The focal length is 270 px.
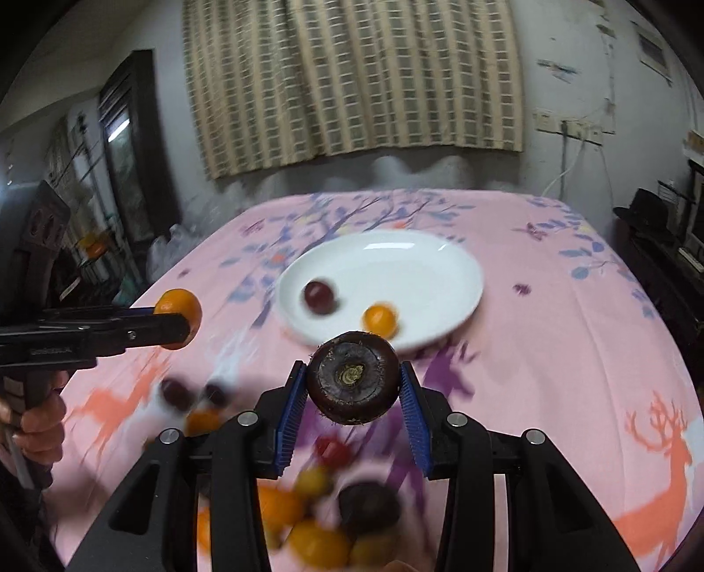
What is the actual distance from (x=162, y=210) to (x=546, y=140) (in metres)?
1.98

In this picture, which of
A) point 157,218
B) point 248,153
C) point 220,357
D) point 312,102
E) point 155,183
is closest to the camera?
point 220,357

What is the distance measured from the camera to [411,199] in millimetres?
577

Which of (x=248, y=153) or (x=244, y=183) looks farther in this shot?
(x=244, y=183)

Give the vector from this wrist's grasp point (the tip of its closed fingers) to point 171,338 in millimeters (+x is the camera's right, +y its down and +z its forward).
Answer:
(-112, -13, 8)

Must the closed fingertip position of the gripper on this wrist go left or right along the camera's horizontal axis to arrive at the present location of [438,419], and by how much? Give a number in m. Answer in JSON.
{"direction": "right", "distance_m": 0.027}

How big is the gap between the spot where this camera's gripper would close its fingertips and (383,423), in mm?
105

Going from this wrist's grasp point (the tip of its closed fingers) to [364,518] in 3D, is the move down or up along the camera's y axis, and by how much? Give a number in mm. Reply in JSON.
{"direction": "down", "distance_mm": 103}

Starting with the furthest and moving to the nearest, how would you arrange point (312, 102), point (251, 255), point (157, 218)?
point (157, 218) > point (312, 102) > point (251, 255)

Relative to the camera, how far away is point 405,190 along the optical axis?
2.093 ft

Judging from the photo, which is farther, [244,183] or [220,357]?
[244,183]

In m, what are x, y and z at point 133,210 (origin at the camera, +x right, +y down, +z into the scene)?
(-1.403, -0.570, 1.231)

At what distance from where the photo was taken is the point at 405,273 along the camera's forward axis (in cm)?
36.7

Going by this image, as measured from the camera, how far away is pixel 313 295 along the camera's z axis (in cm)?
30.4

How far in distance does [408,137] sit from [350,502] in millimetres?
1015

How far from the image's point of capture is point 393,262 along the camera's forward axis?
15.38 inches

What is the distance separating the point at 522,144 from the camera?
2.231 ft

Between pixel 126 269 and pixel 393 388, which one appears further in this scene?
pixel 126 269

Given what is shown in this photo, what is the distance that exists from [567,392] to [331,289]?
0.28 m

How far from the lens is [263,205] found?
28.64 inches

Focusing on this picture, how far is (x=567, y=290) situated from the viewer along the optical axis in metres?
0.28

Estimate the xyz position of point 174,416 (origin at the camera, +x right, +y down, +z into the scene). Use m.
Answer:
(-0.195, 0.127, 0.229)

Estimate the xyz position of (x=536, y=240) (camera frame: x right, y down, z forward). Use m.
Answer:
(0.324, -0.104, 0.395)

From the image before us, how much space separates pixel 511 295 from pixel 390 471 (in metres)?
0.25

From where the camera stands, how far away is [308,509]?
15.4 cm

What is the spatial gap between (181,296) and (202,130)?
133.4 cm

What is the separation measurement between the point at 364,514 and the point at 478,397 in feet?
0.45
